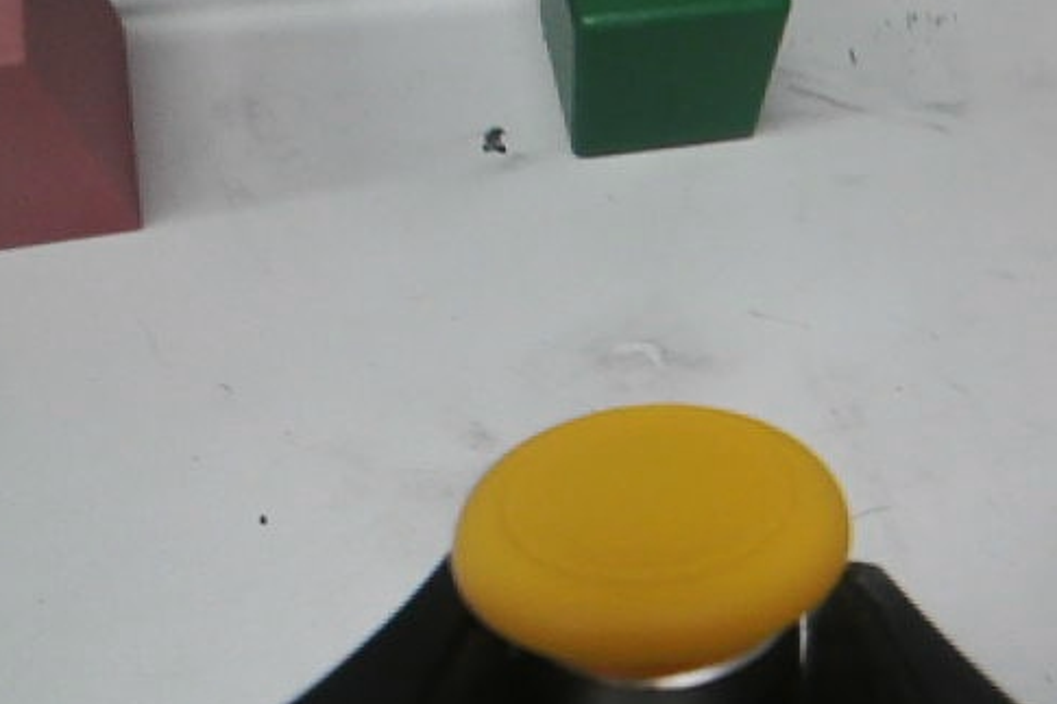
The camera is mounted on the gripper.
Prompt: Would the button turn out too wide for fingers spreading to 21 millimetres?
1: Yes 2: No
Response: 1: Yes

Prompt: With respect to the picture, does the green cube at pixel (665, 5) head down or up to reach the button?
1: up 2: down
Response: 2: down

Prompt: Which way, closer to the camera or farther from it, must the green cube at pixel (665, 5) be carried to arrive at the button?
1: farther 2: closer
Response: 2: closer

